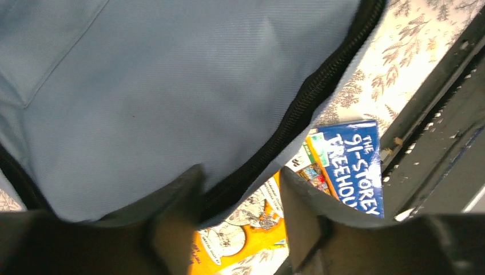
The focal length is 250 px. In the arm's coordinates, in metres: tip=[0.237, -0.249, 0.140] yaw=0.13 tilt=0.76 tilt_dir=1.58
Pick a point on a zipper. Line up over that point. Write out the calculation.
Zipper: pixel (298, 109)
Going straight down, the gripper lands at: (240, 171)
Error right in the picture ≈ 0.032 m
Error up in the picture ≈ 0.037 m
Picture right, in the arm's axes = (cos(yaw), sin(yaw)) = (cos(0.13), sin(0.13)) = (0.992, 0.130)
Picture up, in the arm's axes = (-sin(yaw), cos(yaw)) = (-0.130, 0.992)
Move = error right × picture right + error up × picture up = 0.032 × (0.992, 0.130) + 0.037 × (-0.130, 0.992) = (0.027, 0.041) m
New position = tip + move = (0.237, -0.249) + (0.027, 0.041) = (0.264, -0.208) m
Distance to move = √(0.027² + 0.041²) = 0.049 m
Lined up to begin with (within 0.02 m)? 0.049 ≥ 0.02, so no
